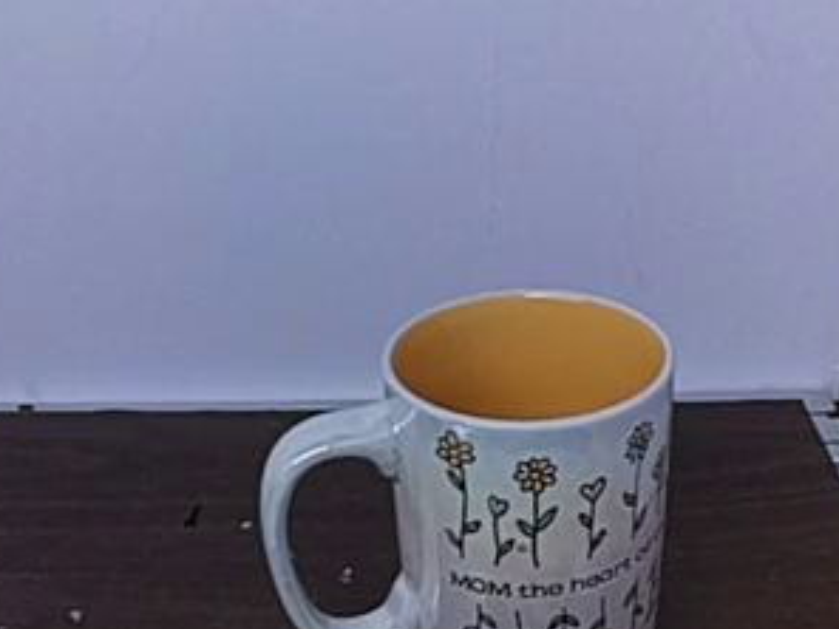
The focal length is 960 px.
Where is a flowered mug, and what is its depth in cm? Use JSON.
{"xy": [517, 432], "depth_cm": 24.9}
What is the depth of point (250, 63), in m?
0.446
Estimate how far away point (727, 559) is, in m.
0.378
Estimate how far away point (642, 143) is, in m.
0.465
